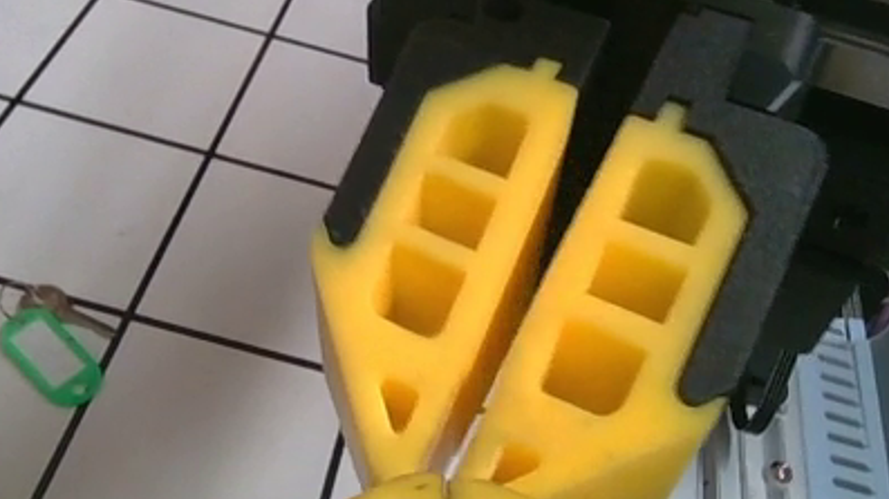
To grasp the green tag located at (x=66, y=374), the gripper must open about 0.02 metres.
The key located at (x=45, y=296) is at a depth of 0.37 metres.
